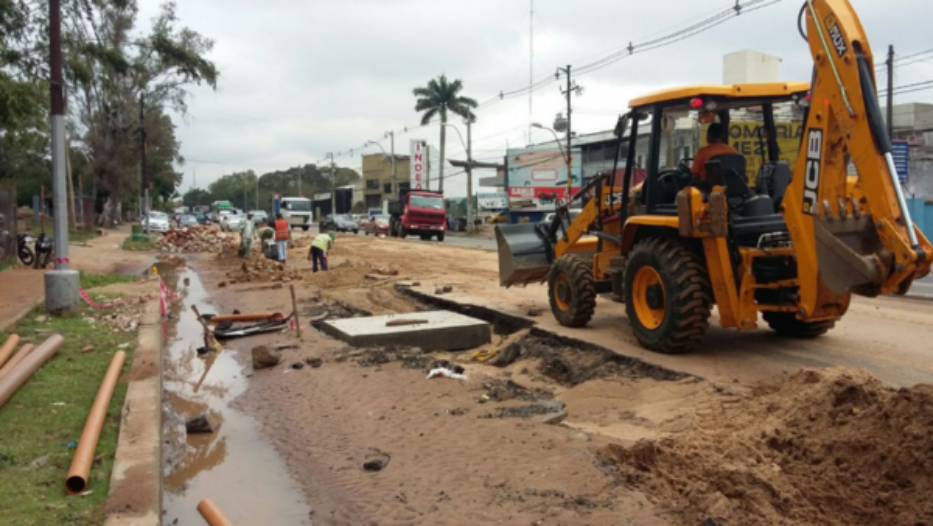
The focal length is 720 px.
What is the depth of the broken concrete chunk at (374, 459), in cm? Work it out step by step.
Edges: (364, 459), (390, 459)
Physical size ≈ 18.5 cm
Apparent size = 390 - 364 = 26 px
Depth = focal length · physical size / apparent size = 720 · 18.5 / 26 = 512.3 cm
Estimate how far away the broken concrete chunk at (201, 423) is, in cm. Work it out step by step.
Edges: (185, 426), (212, 426)
Physical size ≈ 24.0 cm
Apparent size = 212 - 185 = 27 px
Depth = focal length · physical size / apparent size = 720 · 24.0 / 27 = 640.0 cm
